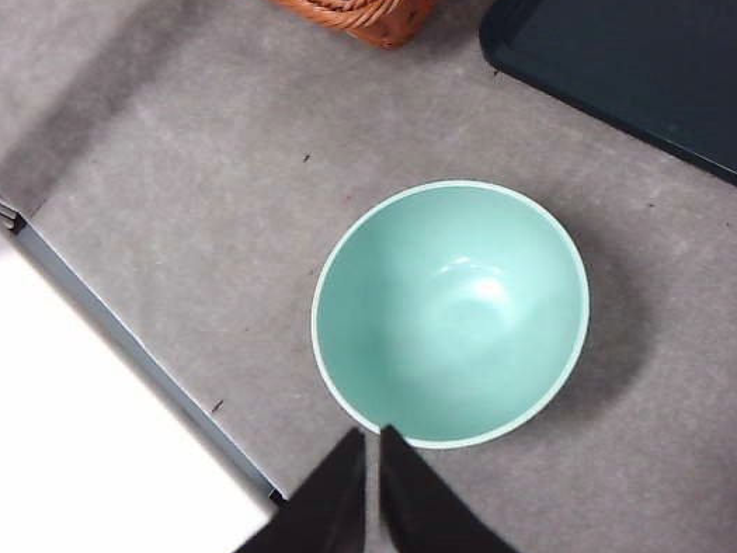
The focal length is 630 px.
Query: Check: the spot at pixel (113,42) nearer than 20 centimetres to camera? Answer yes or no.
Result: no
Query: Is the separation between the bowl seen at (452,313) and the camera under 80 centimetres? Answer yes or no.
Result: yes
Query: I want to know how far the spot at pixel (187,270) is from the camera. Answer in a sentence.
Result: It's 39 centimetres away.
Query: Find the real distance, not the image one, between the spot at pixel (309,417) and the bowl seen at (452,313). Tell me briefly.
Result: Roughly 9 centimetres in a straight line.
